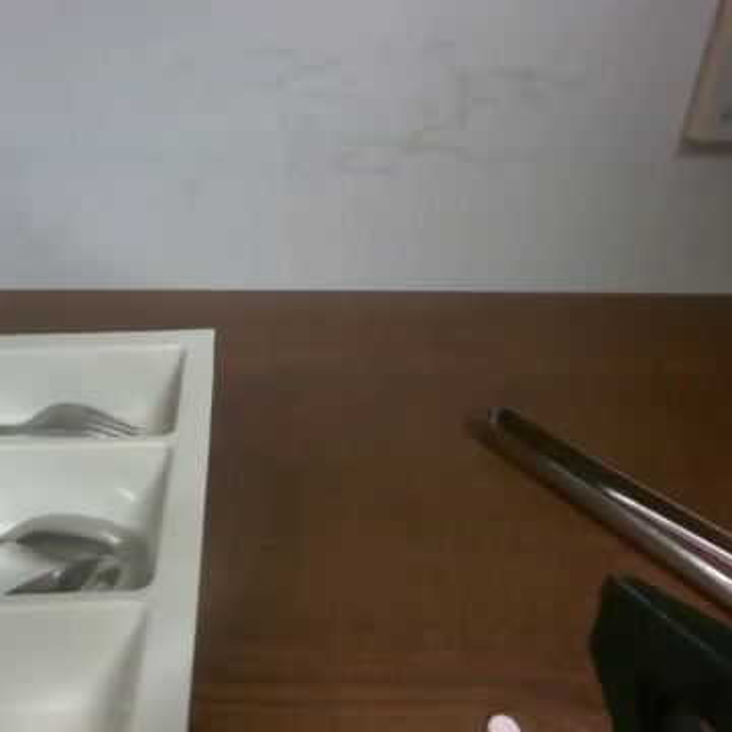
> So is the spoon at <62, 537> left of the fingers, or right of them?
left
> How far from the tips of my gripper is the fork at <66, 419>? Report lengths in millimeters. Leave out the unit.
354
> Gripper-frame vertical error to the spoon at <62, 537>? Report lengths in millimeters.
down 145
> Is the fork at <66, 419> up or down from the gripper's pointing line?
down
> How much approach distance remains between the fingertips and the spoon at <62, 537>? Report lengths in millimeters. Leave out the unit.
191
